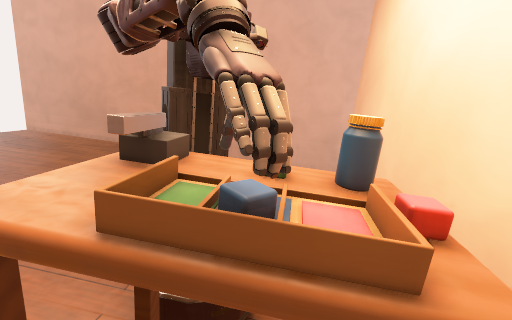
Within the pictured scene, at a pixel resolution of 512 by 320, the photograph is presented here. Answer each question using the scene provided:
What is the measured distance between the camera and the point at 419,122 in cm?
66.7

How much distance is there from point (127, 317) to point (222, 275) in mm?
1100

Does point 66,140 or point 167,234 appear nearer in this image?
point 167,234

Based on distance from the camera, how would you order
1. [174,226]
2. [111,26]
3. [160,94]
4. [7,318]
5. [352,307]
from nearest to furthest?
[352,307] < [174,226] < [7,318] < [111,26] < [160,94]

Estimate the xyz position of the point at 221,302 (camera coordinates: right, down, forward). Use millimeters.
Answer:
(-30, 123, 217)

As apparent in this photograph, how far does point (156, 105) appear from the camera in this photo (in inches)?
148.17

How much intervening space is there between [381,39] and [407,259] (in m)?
1.191

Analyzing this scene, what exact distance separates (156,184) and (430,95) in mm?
671

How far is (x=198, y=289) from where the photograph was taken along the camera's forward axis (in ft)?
0.713

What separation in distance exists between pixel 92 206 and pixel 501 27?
0.686 m

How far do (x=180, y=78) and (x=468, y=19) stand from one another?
0.820 meters

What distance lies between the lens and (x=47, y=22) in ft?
12.329

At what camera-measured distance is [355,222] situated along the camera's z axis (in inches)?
11.61

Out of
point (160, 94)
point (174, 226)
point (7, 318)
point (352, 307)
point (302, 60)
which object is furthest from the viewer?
point (160, 94)

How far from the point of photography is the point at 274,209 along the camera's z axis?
279mm

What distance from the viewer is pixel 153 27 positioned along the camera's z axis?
1.231 ft

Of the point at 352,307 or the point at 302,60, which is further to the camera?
the point at 302,60

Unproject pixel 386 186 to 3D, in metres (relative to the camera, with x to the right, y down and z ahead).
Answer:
(0.257, 0.052, 0.494)

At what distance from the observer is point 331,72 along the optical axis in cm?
325.5

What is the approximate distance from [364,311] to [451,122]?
50.7cm

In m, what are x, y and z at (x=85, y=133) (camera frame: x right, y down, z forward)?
(-2.772, -0.431, 4.079)

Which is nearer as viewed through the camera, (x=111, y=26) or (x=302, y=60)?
(x=111, y=26)

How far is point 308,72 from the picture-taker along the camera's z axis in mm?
3302
